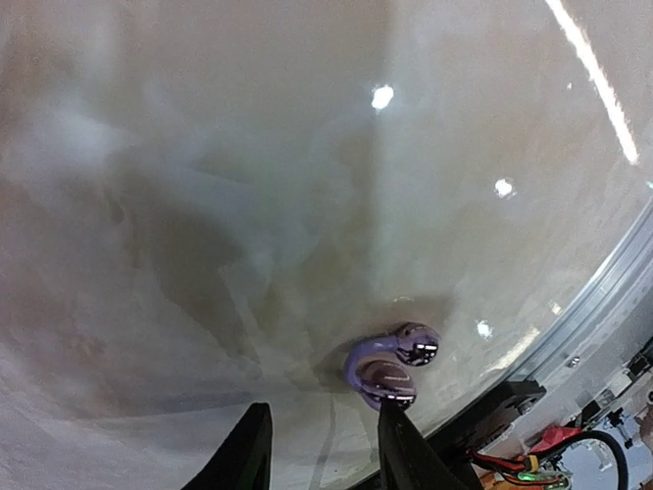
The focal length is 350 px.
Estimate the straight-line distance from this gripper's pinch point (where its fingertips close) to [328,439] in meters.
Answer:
0.054

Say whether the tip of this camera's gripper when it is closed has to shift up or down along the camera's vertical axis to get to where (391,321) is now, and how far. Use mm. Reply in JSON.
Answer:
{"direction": "up", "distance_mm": 30}

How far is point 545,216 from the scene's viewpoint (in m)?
0.088

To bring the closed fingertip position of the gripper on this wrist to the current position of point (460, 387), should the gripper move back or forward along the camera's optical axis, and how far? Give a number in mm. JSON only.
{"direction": "forward", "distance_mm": 50}

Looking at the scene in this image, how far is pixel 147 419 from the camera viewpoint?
94mm

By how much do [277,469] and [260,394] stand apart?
8.2 cm

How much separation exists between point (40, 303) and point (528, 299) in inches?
5.88

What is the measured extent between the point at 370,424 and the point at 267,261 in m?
0.106

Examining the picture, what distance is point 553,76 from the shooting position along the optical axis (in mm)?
61

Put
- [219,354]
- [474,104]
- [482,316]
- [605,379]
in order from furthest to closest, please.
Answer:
[605,379] → [482,316] → [219,354] → [474,104]

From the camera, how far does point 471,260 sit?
0.088 metres

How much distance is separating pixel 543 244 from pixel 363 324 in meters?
0.063

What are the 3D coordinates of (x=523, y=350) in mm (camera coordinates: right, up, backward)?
(97, -53, -144)

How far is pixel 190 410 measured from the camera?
9.6 cm

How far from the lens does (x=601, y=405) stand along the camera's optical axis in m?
0.414

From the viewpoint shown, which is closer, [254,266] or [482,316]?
[254,266]

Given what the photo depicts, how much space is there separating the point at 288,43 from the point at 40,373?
0.339ft

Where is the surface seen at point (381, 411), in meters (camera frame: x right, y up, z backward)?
(0.017, -0.050, -0.093)

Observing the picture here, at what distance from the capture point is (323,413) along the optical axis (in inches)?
4.64

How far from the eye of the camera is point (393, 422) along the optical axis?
82mm

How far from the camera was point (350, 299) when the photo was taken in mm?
83

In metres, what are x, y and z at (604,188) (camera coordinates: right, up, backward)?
(0.095, 0.018, -0.090)

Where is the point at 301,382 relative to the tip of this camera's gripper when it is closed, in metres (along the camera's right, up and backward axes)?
(-0.007, 0.009, -0.008)

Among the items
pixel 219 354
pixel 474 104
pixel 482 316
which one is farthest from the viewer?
pixel 482 316

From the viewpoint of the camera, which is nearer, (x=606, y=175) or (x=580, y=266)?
(x=606, y=175)

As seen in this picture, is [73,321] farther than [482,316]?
No
